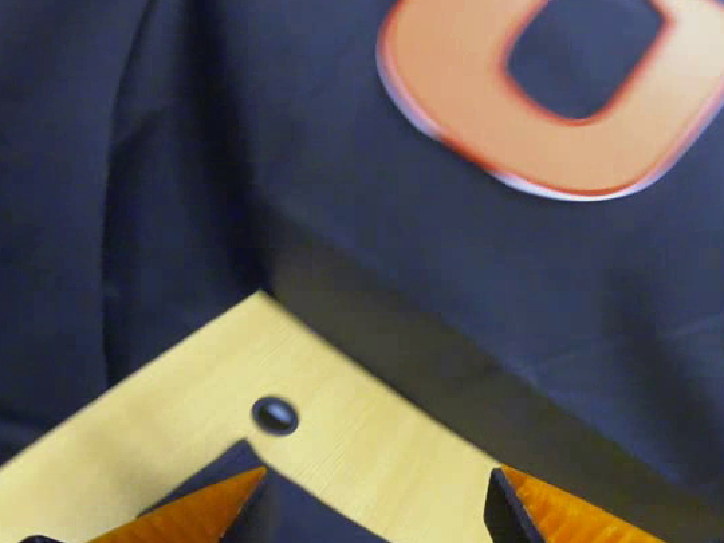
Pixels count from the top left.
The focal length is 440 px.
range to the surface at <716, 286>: 27.4 centimetres
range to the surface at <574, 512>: 9.7 centimetres
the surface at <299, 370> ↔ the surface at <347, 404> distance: 7.5 centimetres
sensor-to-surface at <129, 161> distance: 48.2 centimetres
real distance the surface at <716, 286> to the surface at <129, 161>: 65.9 centimetres
